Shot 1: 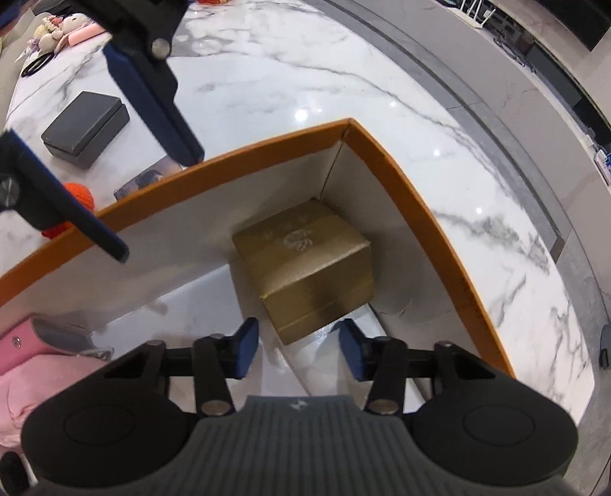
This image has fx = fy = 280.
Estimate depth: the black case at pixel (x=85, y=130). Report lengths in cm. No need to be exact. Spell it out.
twenty-two centimetres

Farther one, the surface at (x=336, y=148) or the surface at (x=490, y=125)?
the surface at (x=490, y=125)

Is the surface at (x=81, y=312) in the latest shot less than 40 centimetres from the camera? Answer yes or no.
yes

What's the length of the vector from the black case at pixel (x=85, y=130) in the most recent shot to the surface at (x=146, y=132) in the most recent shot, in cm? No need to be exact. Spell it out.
eight centimetres

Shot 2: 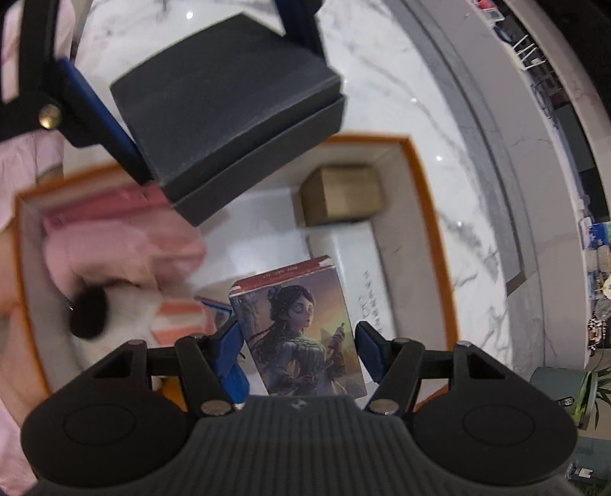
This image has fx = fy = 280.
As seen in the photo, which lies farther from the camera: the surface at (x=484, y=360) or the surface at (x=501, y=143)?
the surface at (x=501, y=143)

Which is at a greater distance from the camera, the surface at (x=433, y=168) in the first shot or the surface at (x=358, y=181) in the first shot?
the surface at (x=433, y=168) in the first shot

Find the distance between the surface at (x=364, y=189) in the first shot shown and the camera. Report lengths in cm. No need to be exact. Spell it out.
sixteen centimetres

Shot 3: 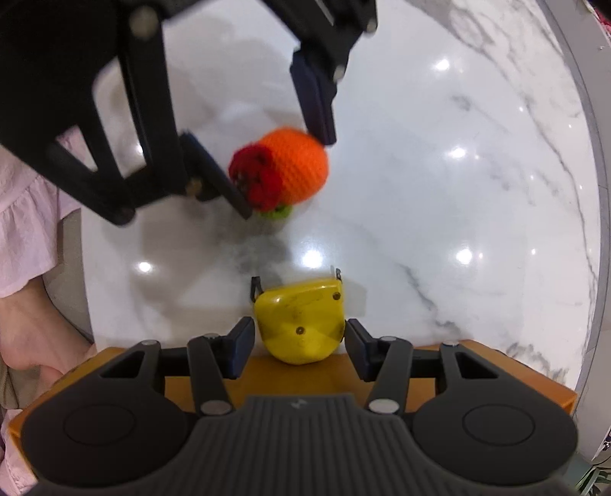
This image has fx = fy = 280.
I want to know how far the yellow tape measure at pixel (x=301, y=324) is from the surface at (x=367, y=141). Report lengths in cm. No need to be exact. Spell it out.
fifteen centimetres

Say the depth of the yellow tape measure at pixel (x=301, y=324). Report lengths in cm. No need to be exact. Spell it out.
thirteen centimetres

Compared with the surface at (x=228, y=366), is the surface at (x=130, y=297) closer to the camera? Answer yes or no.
no

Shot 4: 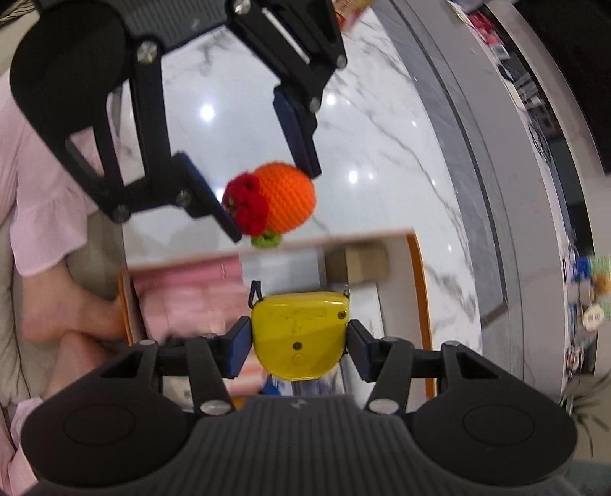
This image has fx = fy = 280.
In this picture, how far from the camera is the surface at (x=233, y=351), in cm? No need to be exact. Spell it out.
ten centimetres

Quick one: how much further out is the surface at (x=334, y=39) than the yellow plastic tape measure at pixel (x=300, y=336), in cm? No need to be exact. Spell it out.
three centimetres

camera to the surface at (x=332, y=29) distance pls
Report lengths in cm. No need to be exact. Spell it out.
fifteen centimetres

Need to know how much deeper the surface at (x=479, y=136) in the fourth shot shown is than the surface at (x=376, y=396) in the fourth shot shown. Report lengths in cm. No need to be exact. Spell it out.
one hundred forty-eight centimetres

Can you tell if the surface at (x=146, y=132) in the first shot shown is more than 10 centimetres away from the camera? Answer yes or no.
yes

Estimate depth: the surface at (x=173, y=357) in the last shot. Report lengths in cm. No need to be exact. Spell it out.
eight centimetres

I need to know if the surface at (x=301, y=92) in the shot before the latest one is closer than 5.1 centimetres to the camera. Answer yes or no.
no

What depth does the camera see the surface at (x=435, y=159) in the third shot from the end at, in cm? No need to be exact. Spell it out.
thirty-five centimetres

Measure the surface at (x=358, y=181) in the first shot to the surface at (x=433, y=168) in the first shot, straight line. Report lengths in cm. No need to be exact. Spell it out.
eighteen centimetres

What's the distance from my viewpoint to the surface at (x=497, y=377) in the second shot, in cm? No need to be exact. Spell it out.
six centimetres

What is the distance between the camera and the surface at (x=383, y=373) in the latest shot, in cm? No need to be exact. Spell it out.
seven centimetres

